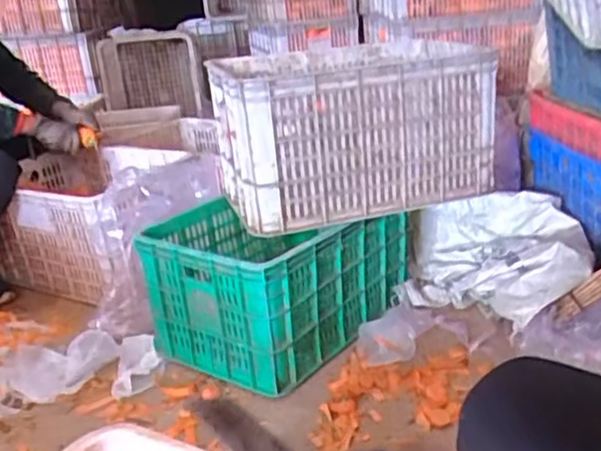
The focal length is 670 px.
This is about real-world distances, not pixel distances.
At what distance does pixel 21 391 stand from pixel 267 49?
5.228ft

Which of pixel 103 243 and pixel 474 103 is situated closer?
pixel 474 103

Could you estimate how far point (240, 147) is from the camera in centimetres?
121.0

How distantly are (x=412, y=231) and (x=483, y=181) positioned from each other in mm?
297

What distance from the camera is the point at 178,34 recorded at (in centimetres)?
271.2

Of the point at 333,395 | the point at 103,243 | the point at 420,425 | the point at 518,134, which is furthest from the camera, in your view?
the point at 518,134

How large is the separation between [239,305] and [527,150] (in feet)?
3.111

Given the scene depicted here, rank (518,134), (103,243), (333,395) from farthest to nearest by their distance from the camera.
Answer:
(518,134)
(103,243)
(333,395)

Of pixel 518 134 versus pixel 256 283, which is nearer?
pixel 256 283

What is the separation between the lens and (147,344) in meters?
1.356

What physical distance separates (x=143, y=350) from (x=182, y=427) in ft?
0.911

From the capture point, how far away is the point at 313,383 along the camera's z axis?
118.7 cm

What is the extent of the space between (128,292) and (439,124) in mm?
741

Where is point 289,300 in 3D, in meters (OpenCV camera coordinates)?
(-0.019, 0.127, 1.140)

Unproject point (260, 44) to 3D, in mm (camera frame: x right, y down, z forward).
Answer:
(-145, -661, 2454)

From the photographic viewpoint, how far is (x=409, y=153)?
4.060ft

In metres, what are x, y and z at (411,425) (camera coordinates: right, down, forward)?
(0.174, 0.313, 1.037)

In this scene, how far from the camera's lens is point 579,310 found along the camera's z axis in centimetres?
123.1

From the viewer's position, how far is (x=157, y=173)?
150.2 centimetres

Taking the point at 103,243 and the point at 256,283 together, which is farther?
the point at 103,243

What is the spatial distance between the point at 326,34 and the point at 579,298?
4.798 feet

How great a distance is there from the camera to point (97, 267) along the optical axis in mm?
1518

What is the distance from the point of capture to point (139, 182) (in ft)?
4.912
